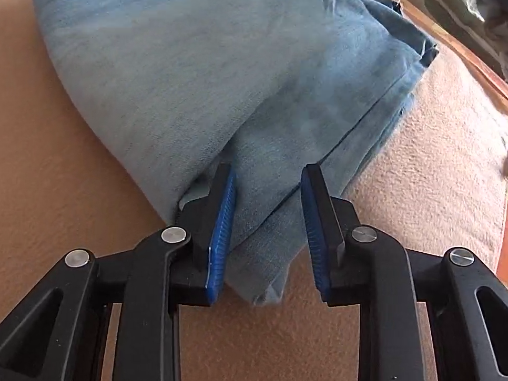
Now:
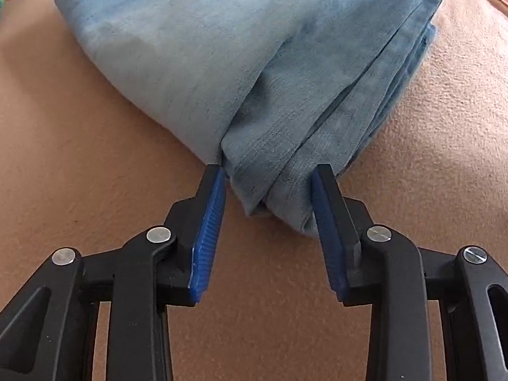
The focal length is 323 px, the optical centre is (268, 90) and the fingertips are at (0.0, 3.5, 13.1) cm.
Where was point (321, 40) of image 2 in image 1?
[300, 101]
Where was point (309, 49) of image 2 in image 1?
[285, 110]
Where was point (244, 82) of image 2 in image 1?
[214, 142]
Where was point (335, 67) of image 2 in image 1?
[310, 137]
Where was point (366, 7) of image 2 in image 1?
[350, 68]
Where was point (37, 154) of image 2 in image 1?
out of view
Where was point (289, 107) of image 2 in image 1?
[257, 182]
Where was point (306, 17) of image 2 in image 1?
[289, 75]
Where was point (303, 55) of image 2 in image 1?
[278, 117]
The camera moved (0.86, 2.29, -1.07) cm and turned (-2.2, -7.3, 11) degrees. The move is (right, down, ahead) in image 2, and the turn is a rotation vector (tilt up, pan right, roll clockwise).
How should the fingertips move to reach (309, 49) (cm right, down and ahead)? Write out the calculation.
Same point in image 1: (285, 110)
Lens distortion: small
Corrected for the turn = (285, 110) rotated by (2.2, 7.3, -11) degrees = (329, 90)
Shift in y = 90 - 49 = 41 px
Pixels from centre = 90 - 90 = 0 px
Depth = (focal length * move down - pixels from centre * move ahead) / shift = (323 * 2.29 - 0 * (-1.07)) / 41 = (739.67 - 0) / 41 = 739.67 / 41 = 18.0 cm
Right of the camera = (x - centre x) * depth / focal length = (309 - 268) * 18.0 / 323 = 2.3 cm
Down from the camera = (y - centre y) * depth / focal length = (49 - 90) * 18.0 / 323 = -2.3 cm
From the fingertips = (right, down, depth) - fingertips = (2.3, -2.3, 18.0) - (0.0, 3.5, 13.1) = (2.3, -5.8, 4.9) cm
Is that point where the fingertips would close? no
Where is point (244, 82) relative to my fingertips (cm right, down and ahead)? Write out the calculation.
Same point in image 1: (214, 142)
Lens distortion: small
Corrected for the turn = (214, 142) rotated by (2.2, 7.3, -11) degrees = (265, 134)
Shift in y = 134 - 82 = 52 px
Pixels from centre = 134 - 90 = 44 px
Depth = (focal length * move down - pixels from centre * move ahead) / shift = (323 * 2.29 - 44 * (-1.07)) / 52 = (739.67 - (-47.08)) / 52 = 786.75 / 52 = 15.1 cm
Right of the camera = (x - centre x) * depth / focal length = (244 - 268) * 15.1 / 323 = -1.1 cm
Down from the camera = (y - centre y) * depth / focal length = (82 - 90) * 15.1 / 323 = -0.4 cm
From the fingertips = (right, down, depth) - fingertips = (-1.1, -0.4, 15.1) - (0.0, 3.5, 13.1) = (-1.1, -3.9, 2.0) cm
Is that point where the fingertips would close? no
